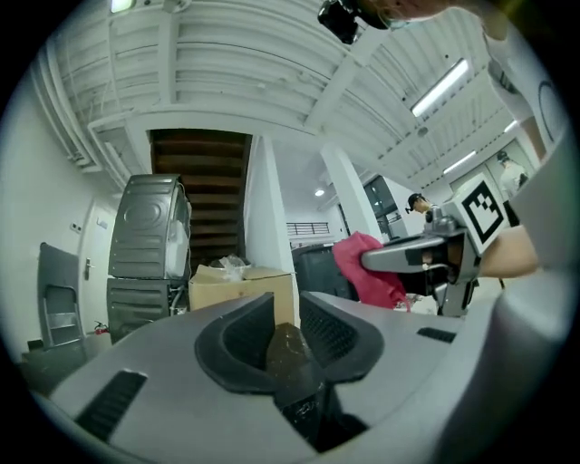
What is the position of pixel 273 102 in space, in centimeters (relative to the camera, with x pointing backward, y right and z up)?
(-126.3, -16.7, 146.1)

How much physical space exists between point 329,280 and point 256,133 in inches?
69.96

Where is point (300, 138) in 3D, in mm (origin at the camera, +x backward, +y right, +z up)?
(-1559, 164, 1142)

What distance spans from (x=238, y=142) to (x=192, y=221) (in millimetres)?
1397

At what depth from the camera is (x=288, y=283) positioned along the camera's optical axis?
2.337ft

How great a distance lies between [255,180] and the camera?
1777 millimetres

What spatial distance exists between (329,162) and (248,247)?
1.84 metres

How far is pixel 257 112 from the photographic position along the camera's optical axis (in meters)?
1.22

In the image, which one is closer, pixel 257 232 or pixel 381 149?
pixel 257 232

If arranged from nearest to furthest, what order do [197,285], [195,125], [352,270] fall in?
[352,270], [197,285], [195,125]

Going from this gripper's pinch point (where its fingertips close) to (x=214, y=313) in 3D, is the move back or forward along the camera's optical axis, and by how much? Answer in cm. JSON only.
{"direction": "back", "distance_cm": 4.9}

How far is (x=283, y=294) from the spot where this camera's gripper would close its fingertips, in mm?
652

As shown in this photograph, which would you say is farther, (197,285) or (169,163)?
(169,163)

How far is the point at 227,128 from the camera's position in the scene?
48.76 inches

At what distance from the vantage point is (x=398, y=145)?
200.9 cm

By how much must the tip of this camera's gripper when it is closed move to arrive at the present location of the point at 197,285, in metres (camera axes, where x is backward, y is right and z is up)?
(-0.429, -0.429, -0.220)

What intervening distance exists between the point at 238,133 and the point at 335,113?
1351 millimetres

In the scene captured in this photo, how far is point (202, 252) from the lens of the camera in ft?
7.41

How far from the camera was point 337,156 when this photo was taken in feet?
5.05

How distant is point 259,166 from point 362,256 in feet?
5.50

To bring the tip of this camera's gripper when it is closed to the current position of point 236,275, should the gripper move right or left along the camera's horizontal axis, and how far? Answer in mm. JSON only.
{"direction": "left", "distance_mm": 300}

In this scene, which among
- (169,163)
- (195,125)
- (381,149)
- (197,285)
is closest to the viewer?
(197,285)

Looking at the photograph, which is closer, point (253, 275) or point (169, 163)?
point (253, 275)

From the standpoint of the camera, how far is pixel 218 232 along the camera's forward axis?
7.065ft

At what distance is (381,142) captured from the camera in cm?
199.0

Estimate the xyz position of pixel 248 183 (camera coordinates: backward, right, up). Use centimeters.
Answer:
(-216.9, -64.6, 73.2)

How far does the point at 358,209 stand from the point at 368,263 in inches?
52.85
